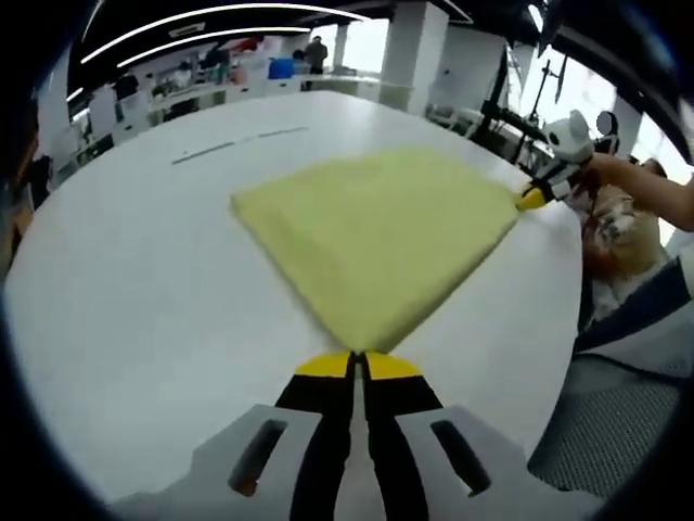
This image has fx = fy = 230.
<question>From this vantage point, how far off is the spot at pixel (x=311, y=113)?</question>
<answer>Looking through the camera, the spot at pixel (x=311, y=113) is about 52.9 centimeters away.</answer>
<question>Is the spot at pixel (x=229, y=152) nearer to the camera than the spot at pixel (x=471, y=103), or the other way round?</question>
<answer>Of the spot at pixel (x=229, y=152) and the spot at pixel (x=471, y=103), the one nearer the lens is the spot at pixel (x=229, y=152).</answer>
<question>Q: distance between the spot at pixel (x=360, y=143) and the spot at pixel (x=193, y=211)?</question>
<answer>Going straight from the spot at pixel (x=360, y=143) to the spot at pixel (x=193, y=211) covers 29.9 centimeters.</answer>
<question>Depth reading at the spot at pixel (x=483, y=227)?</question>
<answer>In camera coordinates, the spot at pixel (x=483, y=227) has a depth of 24.5 centimeters.</answer>
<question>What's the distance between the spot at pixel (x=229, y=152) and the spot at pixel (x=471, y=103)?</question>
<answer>Taking depth into account, the spot at pixel (x=229, y=152) and the spot at pixel (x=471, y=103) are 447.1 centimeters apart.</answer>
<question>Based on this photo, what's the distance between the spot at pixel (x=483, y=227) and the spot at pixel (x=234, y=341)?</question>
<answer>A string stretched from the spot at pixel (x=483, y=227) to the spot at pixel (x=234, y=341) would measure 27.6 centimeters.</answer>
